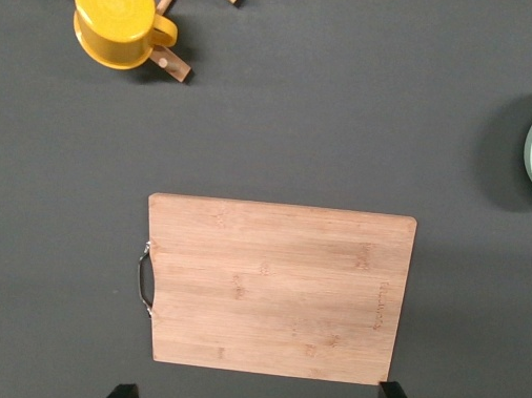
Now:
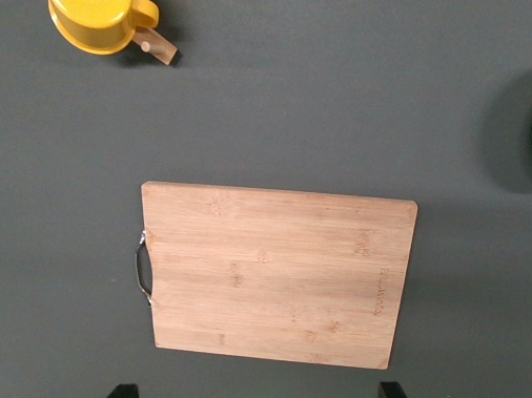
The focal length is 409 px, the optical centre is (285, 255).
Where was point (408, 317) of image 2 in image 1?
[407, 333]
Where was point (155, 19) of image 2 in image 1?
[173, 38]
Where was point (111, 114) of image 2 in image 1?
[124, 128]
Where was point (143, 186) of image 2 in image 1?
[151, 197]
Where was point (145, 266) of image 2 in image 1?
[148, 277]
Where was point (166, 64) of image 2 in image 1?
[180, 81]
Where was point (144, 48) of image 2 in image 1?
[161, 64]
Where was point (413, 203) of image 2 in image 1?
[412, 218]
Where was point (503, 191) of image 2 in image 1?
[497, 209]
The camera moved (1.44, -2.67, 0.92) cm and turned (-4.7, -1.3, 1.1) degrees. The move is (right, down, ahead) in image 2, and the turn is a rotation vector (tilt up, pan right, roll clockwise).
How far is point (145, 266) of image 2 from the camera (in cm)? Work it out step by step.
Same point in image 1: (148, 277)
Lens distortion: small
Without the rotation = (148, 277) rotated by (4.7, 1.3, -1.1) degrees = (159, 246)
Shift in y = 246 - 266 = -20 px
Pixels from centre = 246 - 255 = -9 px
Depth = (focal length * move down - pixels from centre * move ahead) / shift = (409 * (-2.67) - (-9) * 0.92) / (-20) = (-1092.03 - (-8.28)) / (-20) = -1083.75 / (-20) = 54.2 cm
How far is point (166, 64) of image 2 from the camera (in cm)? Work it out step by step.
Same point in image 1: (180, 81)
Lens distortion: small
Without the rotation = (180, 81) rotated by (4.7, 1.3, -1.1) degrees = (182, 43)
Shift in y = 43 - 64 = -21 px
Pixels from centre = 43 - 255 = -212 px
Depth = (focal length * move down - pixels from centre * move ahead) / shift = (409 * (-2.67) - (-212) * 0.92) / (-21) = (-1092.03 - (-195.04)) / (-21) = -896.99 / (-21) = 42.7 cm
